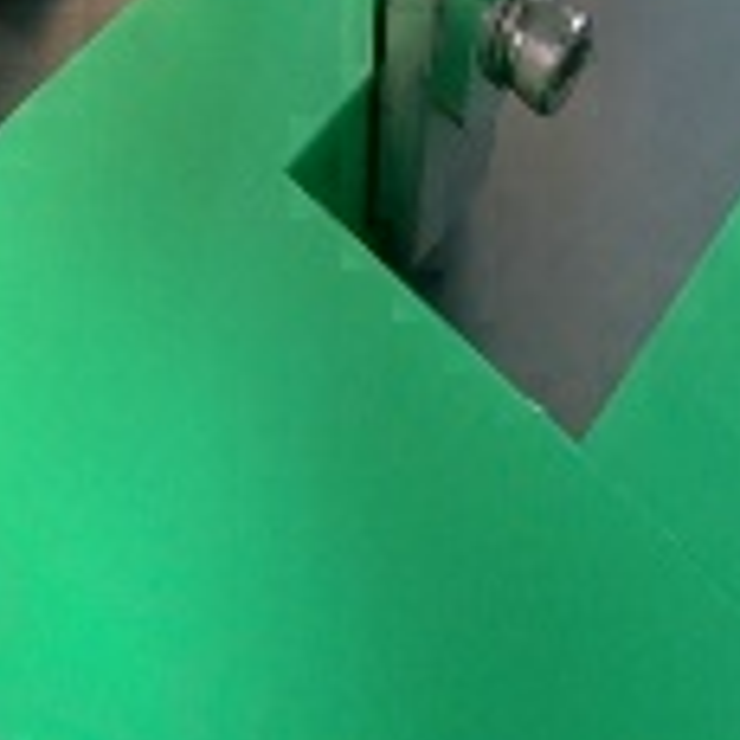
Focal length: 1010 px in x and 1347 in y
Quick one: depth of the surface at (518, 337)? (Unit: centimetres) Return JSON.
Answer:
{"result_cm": 15.4}
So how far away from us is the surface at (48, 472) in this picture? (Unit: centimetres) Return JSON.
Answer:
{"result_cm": 10.1}
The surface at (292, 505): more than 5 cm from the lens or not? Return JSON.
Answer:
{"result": true}
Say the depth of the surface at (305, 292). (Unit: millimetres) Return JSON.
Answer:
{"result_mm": 111}
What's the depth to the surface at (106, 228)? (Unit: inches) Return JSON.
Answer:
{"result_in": 4.5}
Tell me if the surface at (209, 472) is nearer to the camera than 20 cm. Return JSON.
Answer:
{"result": true}
